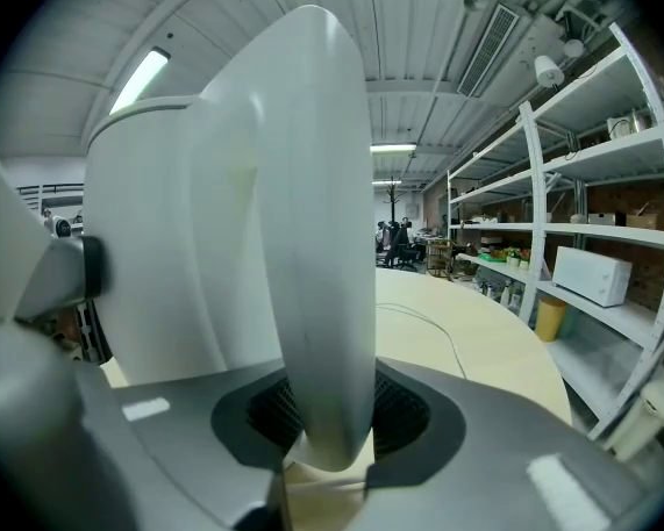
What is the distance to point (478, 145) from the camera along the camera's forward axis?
2.215 meters

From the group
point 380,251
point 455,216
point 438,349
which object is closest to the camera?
point 438,349

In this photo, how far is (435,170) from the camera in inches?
160.96

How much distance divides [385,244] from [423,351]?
458.0 cm

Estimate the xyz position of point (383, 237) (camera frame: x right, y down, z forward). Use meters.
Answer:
(1.329, -0.738, 4.454)

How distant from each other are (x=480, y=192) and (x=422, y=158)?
2.834 m

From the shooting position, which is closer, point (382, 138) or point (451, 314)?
point (451, 314)

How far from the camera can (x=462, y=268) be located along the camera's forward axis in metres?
2.382

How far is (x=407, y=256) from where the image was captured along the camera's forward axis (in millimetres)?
4060

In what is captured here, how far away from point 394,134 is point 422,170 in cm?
186.8

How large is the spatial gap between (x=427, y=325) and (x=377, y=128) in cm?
374.6

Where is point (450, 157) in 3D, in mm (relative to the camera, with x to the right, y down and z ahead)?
(2756, -2609, 3310)

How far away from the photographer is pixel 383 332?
0.300 metres

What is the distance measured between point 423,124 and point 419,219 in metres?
2.584

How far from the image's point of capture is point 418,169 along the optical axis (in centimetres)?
431.7

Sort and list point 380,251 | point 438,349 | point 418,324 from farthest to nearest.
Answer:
point 380,251
point 418,324
point 438,349

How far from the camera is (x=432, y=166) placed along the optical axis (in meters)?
4.076

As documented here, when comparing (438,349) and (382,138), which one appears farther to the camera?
(382,138)

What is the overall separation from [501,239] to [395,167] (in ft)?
11.635

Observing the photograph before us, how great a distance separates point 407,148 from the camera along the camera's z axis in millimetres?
2782

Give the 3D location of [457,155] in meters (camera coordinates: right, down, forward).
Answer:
(2.701, -2.471, 2.991)

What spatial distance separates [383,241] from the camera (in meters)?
4.491

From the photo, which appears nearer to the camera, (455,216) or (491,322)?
(491,322)
